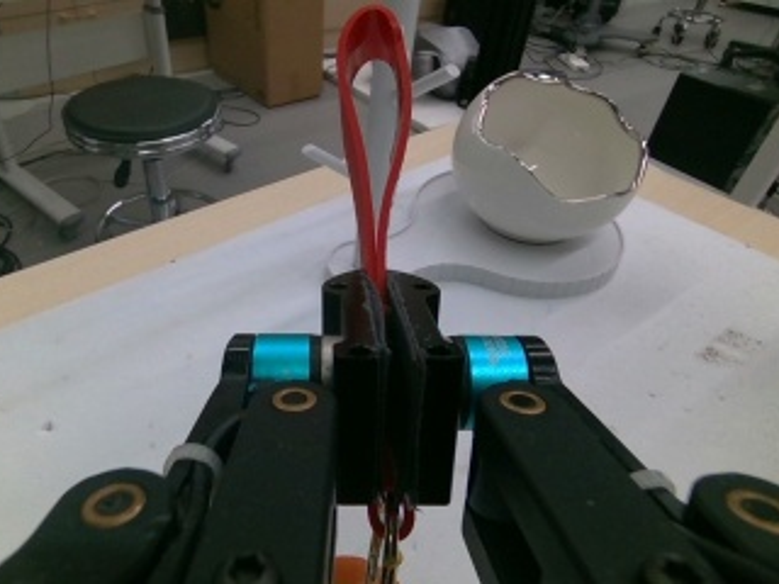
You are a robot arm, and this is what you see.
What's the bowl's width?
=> about 0.127 metres
